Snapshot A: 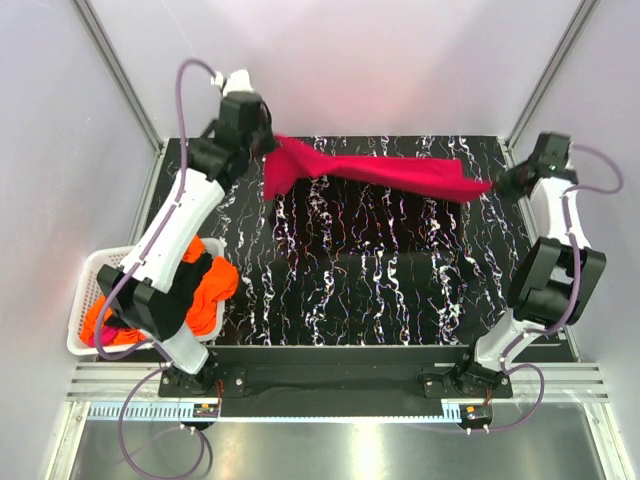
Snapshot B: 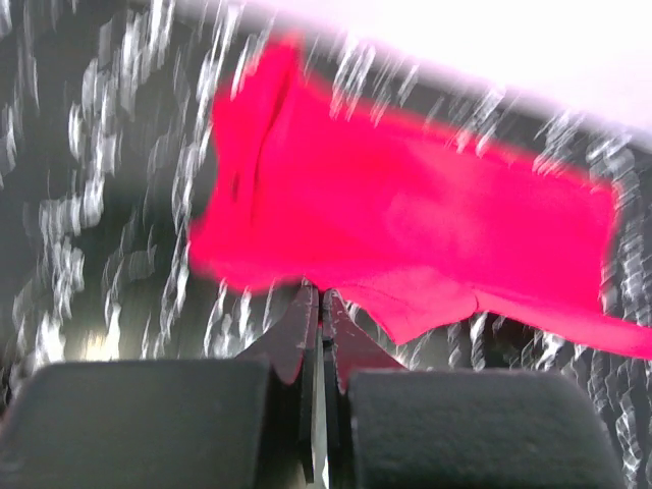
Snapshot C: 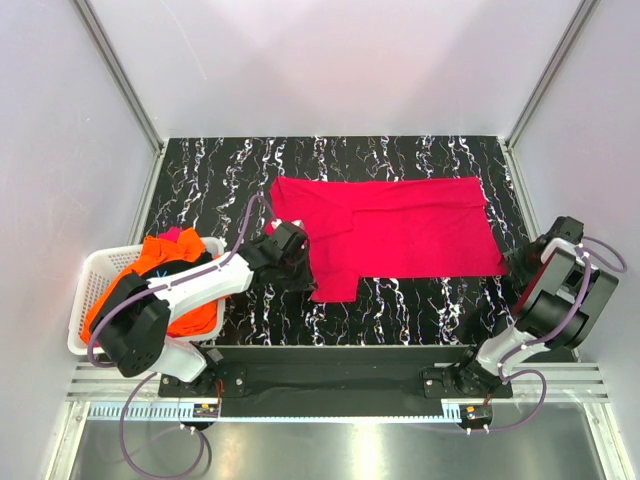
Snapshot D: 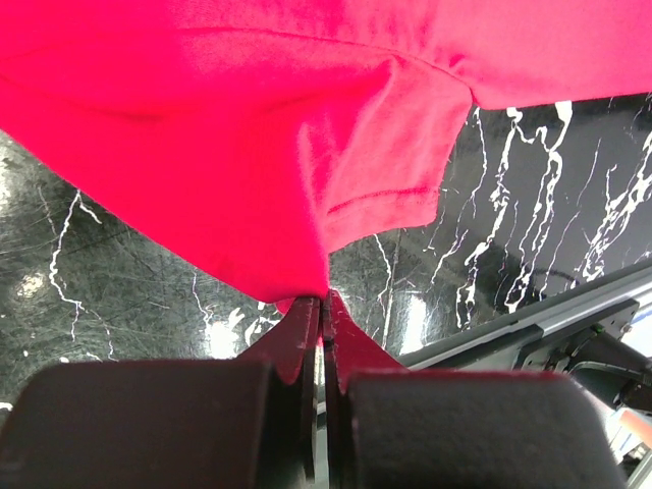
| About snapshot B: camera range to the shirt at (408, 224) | 51.7 cm |
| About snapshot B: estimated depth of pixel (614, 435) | 56.6 cm |
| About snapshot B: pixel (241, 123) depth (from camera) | 48.1 cm |
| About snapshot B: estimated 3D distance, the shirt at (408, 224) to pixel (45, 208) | 41.2 cm |
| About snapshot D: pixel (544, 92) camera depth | 22.4 cm |
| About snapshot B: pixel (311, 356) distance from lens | 8.7 cm |
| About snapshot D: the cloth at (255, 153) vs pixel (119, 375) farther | the cloth at (255, 153) |
